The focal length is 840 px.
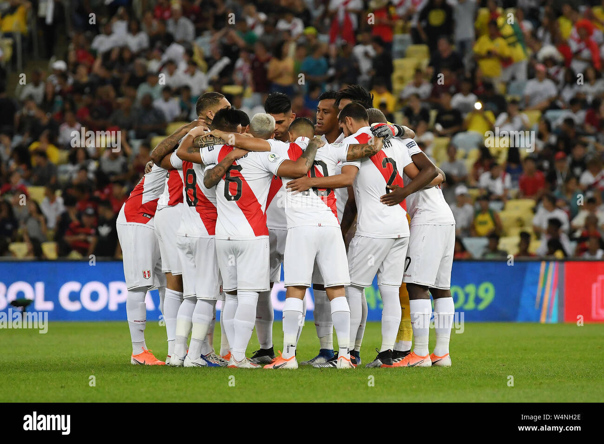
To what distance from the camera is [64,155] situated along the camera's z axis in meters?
20.1

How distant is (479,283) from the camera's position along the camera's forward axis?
50.3 ft

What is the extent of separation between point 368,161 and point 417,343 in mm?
1927

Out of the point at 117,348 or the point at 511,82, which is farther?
the point at 511,82

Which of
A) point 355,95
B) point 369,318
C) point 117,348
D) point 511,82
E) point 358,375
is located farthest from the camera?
point 511,82

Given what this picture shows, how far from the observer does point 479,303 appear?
15.4 m

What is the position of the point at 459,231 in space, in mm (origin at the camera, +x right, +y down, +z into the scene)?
(3207, 184, 17016)

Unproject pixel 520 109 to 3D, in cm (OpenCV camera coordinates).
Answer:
(523, -270, 2003)

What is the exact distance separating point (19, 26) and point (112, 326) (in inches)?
481

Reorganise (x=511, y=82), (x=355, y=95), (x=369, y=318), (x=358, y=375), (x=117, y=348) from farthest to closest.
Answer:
(x=511, y=82)
(x=369, y=318)
(x=117, y=348)
(x=355, y=95)
(x=358, y=375)

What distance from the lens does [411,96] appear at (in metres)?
19.9

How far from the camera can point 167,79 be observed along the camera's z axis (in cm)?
2106

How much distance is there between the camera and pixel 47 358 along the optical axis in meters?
9.64

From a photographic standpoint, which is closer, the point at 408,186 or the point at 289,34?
the point at 408,186

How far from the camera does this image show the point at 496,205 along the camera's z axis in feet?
58.4

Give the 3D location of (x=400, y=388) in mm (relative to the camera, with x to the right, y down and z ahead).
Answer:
(815, 1378, 6941)

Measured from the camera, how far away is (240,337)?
26.6ft

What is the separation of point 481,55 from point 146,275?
1416 centimetres

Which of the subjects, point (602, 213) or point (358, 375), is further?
point (602, 213)

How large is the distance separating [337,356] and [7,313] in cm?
822

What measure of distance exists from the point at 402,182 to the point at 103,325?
7.92 m

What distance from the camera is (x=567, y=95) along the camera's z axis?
2011 cm
